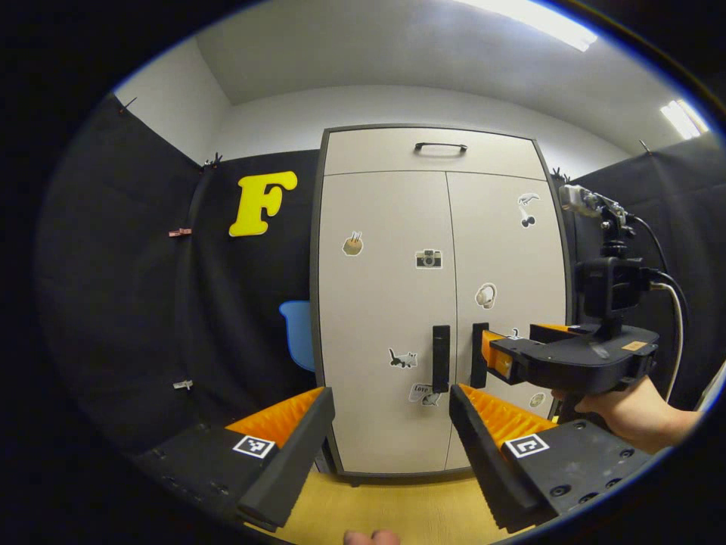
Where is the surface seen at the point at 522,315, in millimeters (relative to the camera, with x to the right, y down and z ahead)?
(327, 101, 415)

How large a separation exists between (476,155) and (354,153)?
28.6 cm

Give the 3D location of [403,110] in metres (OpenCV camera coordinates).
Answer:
(0.222, -1.190, 1.222)

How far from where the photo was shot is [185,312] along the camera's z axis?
818mm

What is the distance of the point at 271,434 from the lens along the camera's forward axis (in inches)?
3.34

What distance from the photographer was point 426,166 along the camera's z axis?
1.543ft

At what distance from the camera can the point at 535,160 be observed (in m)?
0.435

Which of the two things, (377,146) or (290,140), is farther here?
(290,140)

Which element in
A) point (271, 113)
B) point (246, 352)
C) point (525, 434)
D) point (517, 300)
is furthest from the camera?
point (271, 113)

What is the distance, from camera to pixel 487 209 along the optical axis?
0.445 meters

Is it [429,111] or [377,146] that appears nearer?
[377,146]

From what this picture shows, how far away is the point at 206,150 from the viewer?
102.5cm

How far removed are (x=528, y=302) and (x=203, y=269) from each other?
114.0 centimetres

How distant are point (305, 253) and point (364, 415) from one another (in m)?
0.697

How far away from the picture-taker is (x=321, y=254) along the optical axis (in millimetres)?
479

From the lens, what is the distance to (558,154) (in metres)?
1.047

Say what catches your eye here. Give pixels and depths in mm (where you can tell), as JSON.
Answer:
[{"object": "horizontal handle", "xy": [440, 147], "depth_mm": 469}, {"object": "top panel", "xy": [392, 155], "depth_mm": 483}, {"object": "pale double-door shoe cabinet", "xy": [385, 303], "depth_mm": 455}, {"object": "yellow wooden floor", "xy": [392, 507]}]

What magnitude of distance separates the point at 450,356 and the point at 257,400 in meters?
0.897
